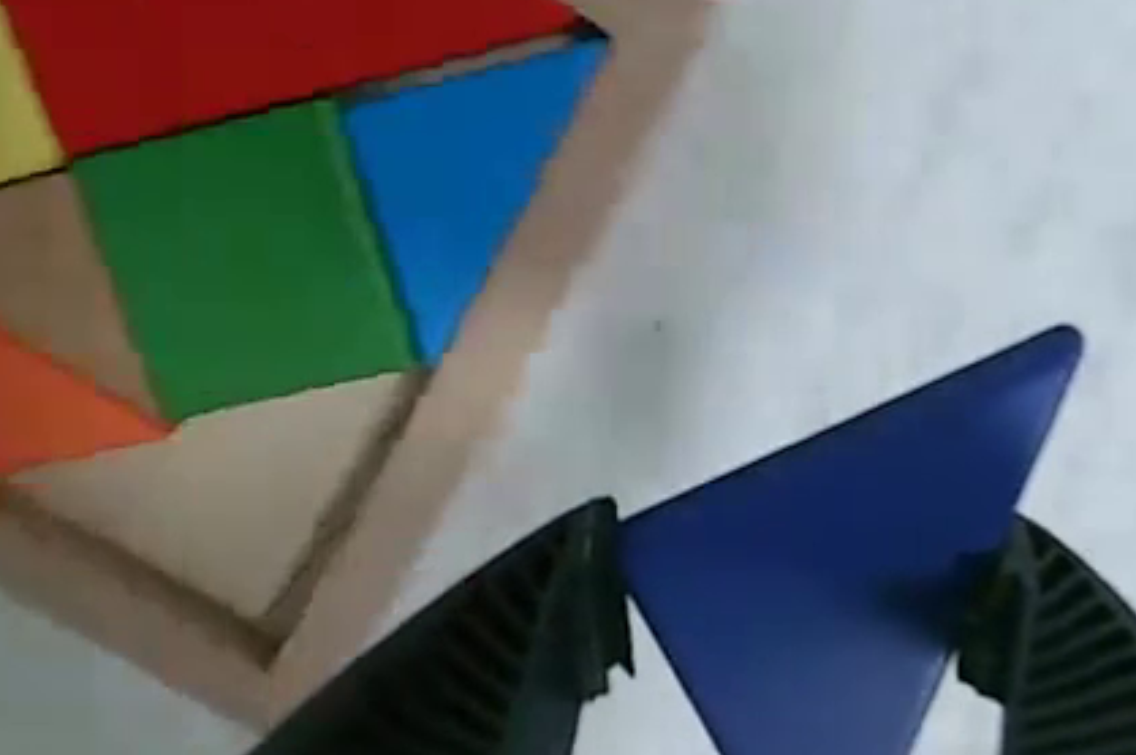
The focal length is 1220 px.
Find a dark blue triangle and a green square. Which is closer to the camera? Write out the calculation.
Dark blue triangle: at (797, 585), depth: about 11.6 cm
Green square: at (235, 237), depth: about 15.0 cm
Compare the depths: 11.6 < 15.0
Closer to the camera: dark blue triangle
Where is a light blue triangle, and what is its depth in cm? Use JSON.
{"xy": [452, 150], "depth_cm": 14.7}
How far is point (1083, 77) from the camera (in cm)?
15.1
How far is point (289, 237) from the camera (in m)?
0.150
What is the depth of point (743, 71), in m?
0.152
